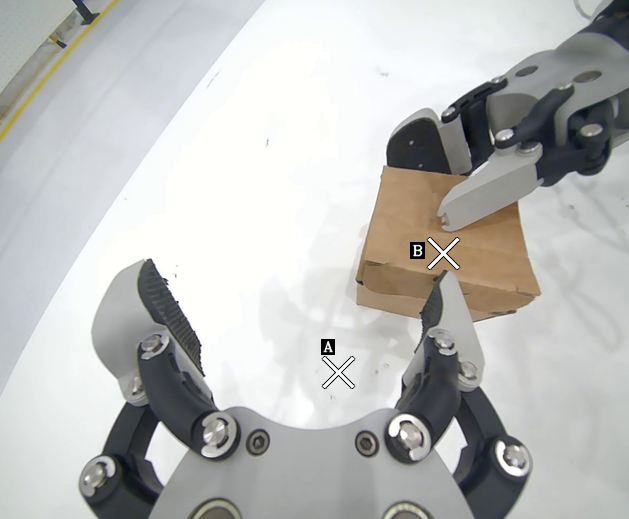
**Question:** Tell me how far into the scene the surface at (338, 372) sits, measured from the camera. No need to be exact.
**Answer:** 21 cm

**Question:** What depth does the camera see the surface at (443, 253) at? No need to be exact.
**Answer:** 12 cm

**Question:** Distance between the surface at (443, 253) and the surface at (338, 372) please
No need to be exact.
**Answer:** 14 cm

